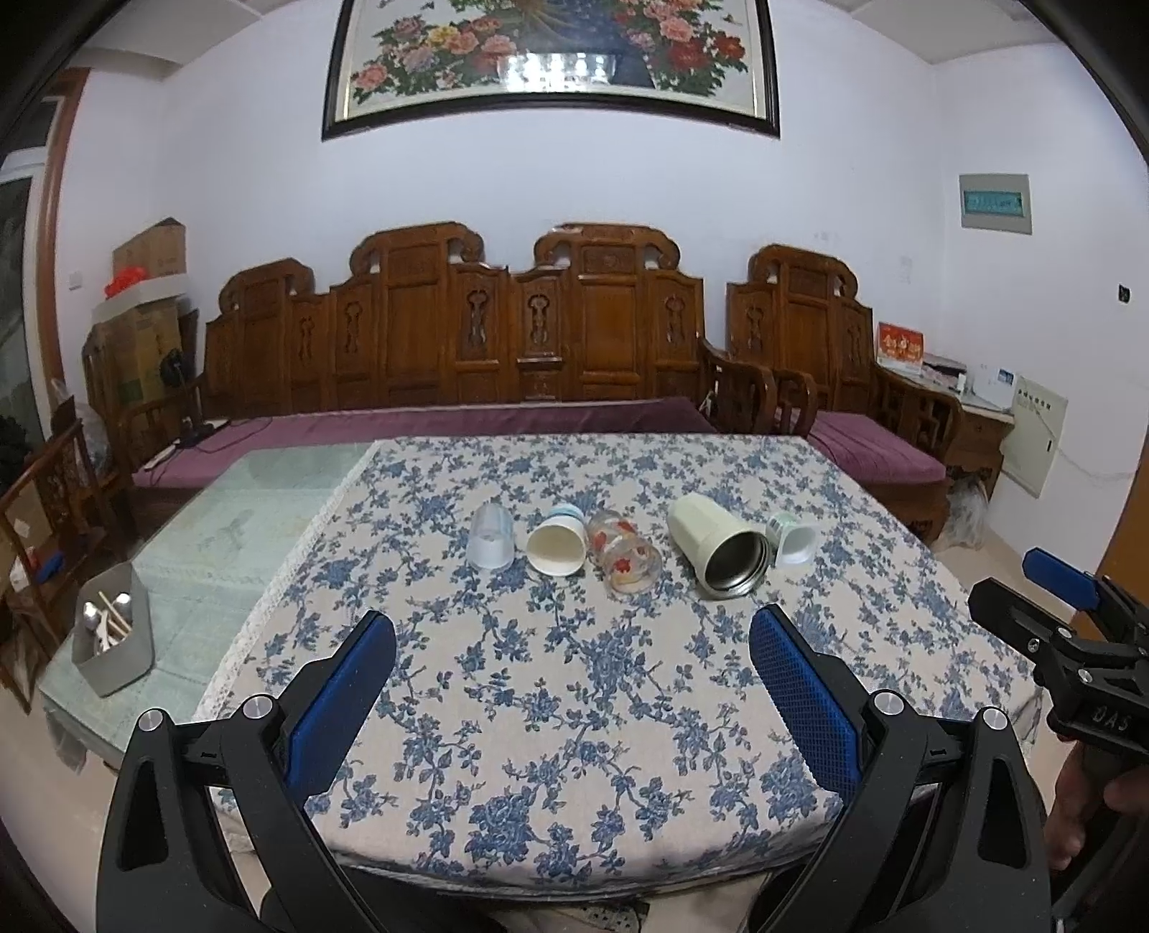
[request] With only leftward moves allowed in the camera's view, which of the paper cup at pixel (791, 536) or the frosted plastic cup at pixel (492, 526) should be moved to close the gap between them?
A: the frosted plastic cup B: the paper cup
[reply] B
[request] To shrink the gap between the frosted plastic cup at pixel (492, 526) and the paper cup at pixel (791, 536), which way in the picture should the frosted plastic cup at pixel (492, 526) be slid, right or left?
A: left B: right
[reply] B
